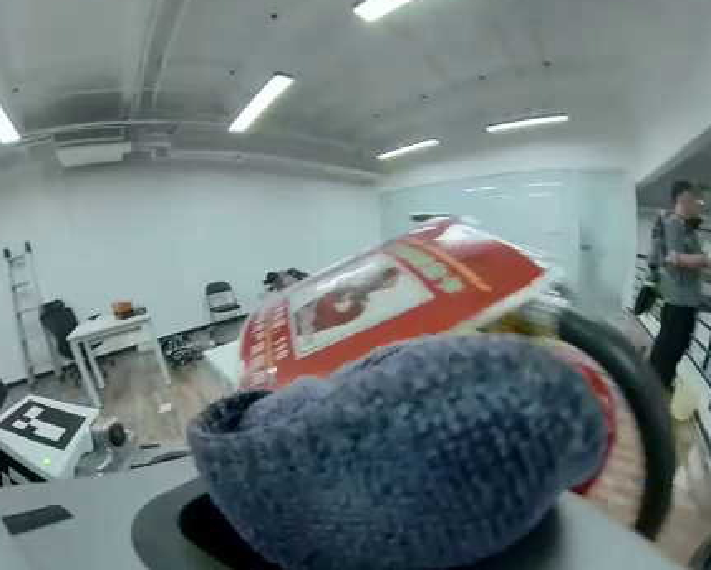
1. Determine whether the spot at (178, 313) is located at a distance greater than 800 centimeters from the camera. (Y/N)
N
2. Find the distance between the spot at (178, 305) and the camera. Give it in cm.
330.3 centimeters
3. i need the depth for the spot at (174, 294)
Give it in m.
3.269 meters
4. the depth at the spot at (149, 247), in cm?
297.9 centimeters
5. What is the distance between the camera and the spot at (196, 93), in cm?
273.5 centimeters
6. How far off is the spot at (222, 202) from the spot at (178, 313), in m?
2.019 meters
